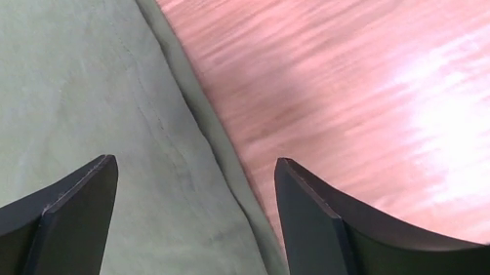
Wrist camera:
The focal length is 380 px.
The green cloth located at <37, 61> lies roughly 11.6 cm from the fingertips.
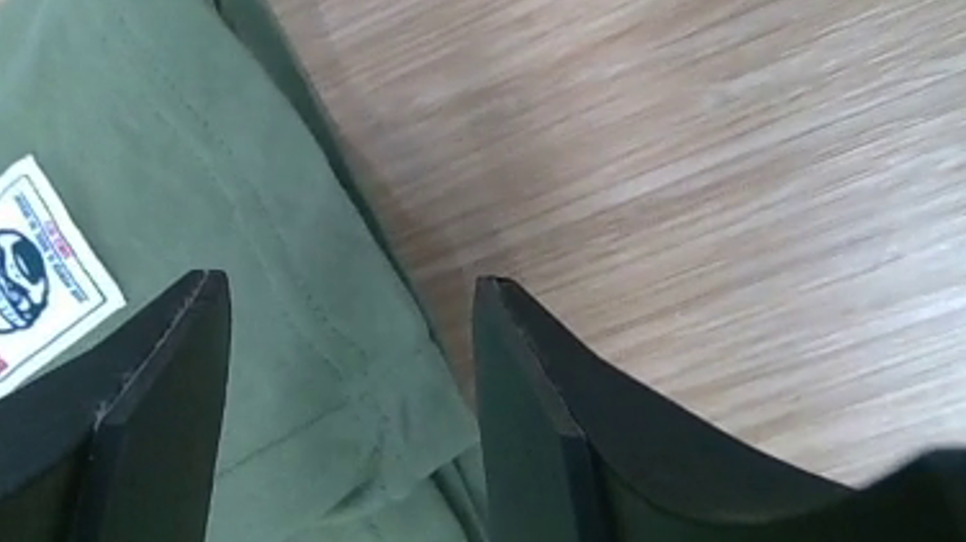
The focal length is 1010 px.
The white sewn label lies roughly 10.0 cm from the fingertips.
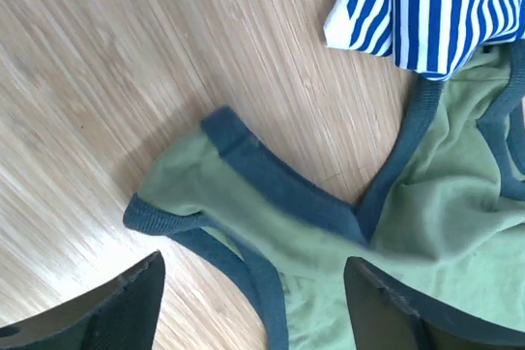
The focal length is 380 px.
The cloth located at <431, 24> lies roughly 14.4 cm from the fingertips.
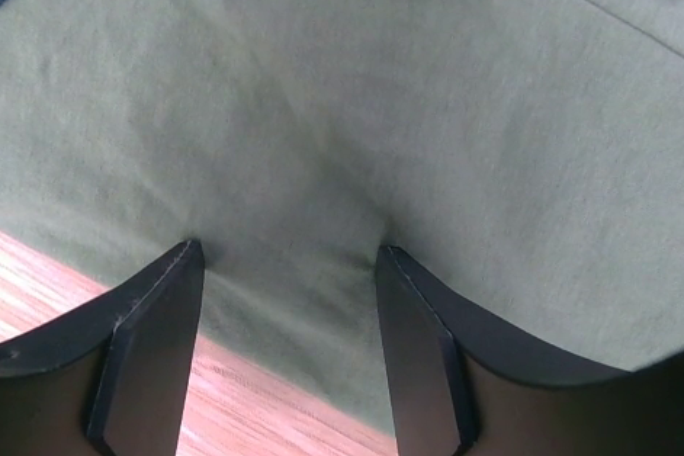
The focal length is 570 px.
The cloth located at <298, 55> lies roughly 5.3 cm from the fingertips.
